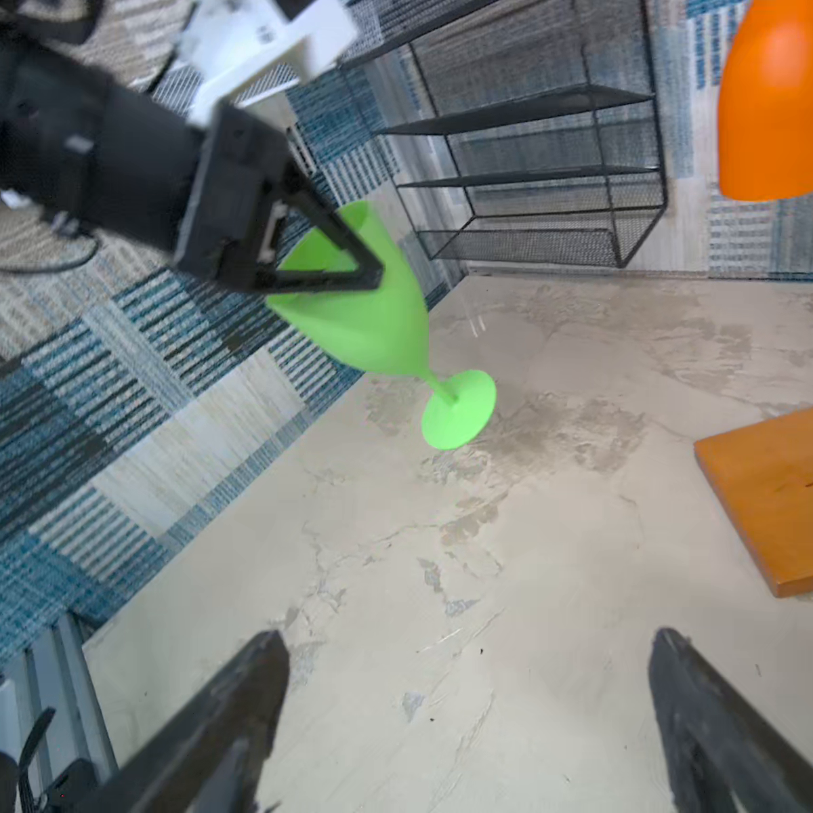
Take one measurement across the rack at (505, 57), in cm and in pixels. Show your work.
True size ≈ 34.6 cm
Edge pixels: (375, 133), (661, 133)
Size in pixels = 661 - 375 = 286 px
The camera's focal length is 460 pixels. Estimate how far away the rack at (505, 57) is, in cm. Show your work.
Depth = focal length · true size / size in pixels = 460 · 34.6 / 286 = 55.7 cm
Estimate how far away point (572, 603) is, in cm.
33.7
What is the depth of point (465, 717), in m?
0.31
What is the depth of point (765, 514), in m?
0.31
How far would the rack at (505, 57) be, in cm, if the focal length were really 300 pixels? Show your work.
Depth = focal length · true size / size in pixels = 300 · 34.6 / 286 = 36.3 cm
